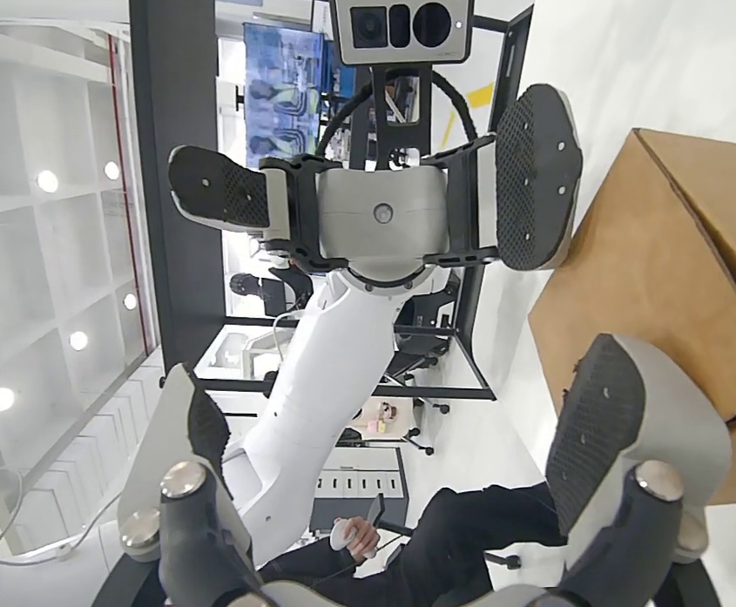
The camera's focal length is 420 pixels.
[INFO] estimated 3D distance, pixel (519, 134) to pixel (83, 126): 512 centimetres
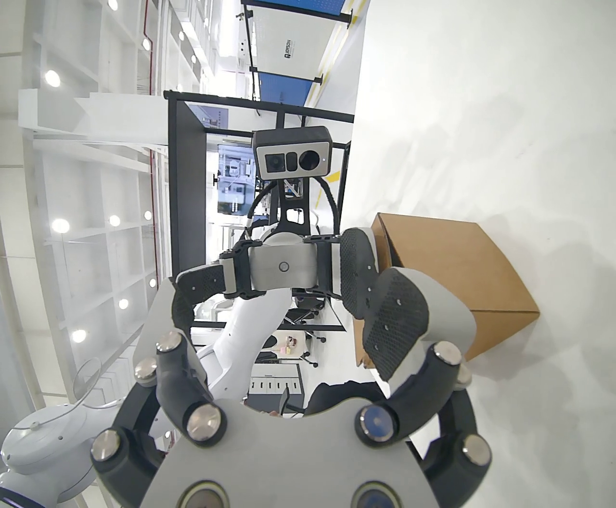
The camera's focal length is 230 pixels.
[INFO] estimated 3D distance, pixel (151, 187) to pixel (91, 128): 175 centimetres
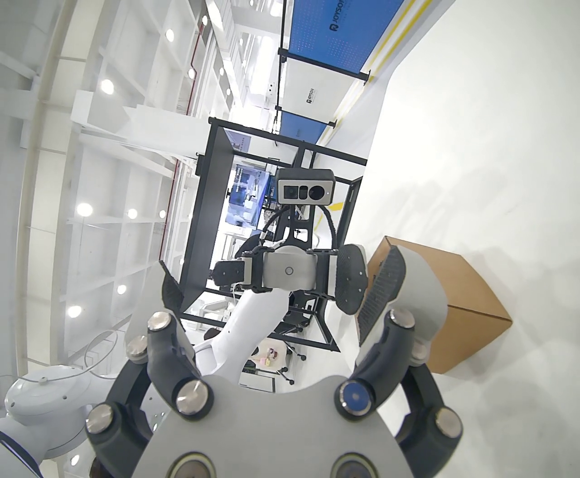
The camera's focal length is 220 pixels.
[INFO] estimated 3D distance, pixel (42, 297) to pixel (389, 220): 438 centimetres
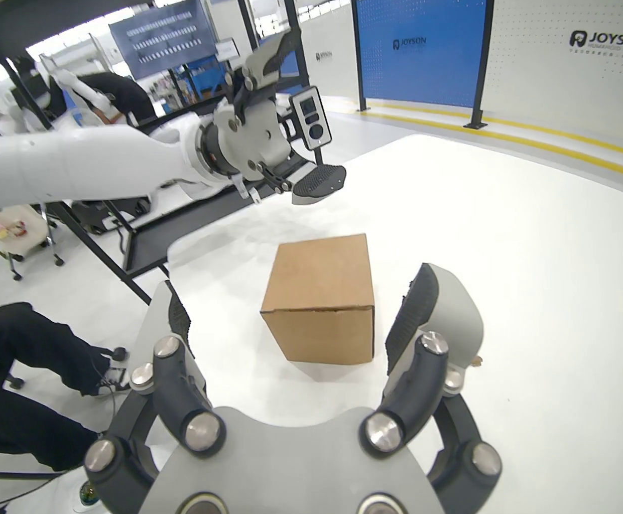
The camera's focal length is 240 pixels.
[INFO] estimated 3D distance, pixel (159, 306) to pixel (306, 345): 13 centimetres
